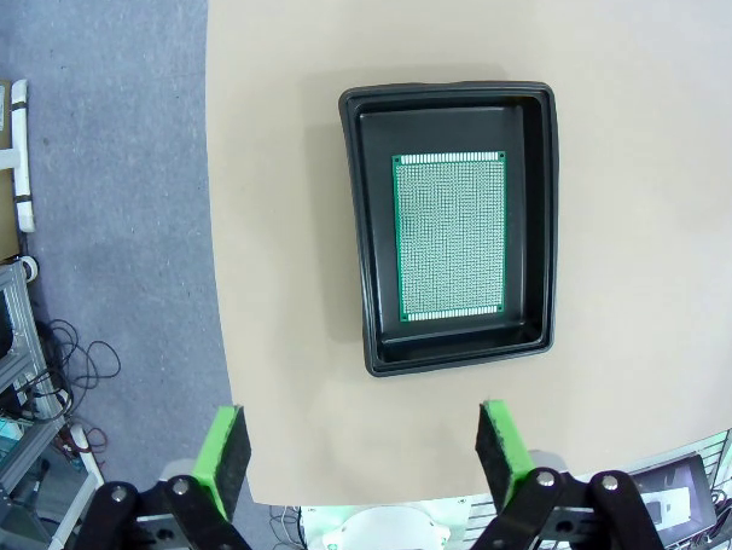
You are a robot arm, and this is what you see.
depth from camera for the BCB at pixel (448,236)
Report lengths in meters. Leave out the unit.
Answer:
0.301
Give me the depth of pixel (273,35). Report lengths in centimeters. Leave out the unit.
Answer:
25.4
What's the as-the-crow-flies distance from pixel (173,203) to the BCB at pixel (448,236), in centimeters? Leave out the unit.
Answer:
103.8
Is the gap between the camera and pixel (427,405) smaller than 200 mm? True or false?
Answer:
false
